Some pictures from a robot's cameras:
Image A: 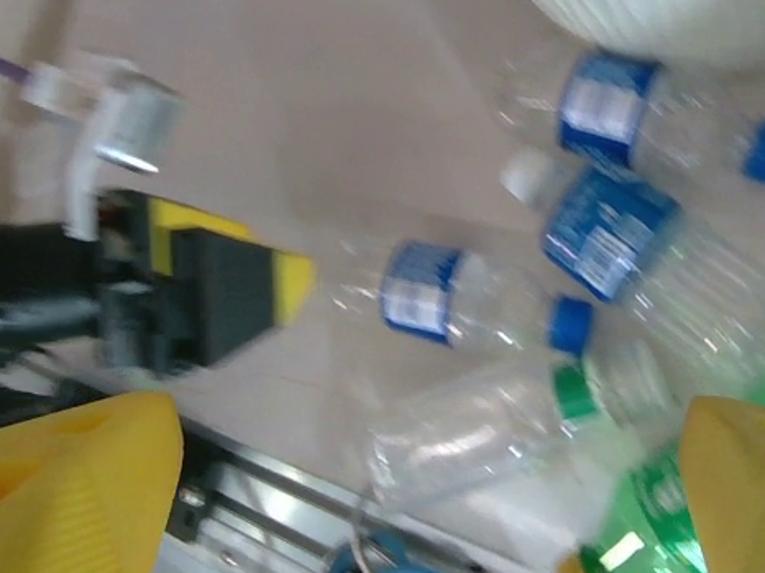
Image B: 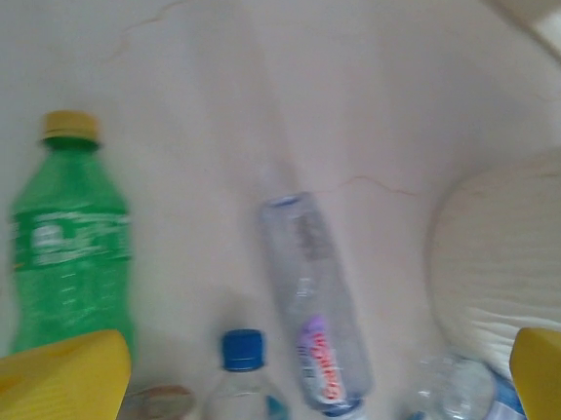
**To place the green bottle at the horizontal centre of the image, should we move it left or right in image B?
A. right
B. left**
A.

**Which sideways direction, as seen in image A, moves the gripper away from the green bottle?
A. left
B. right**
A.

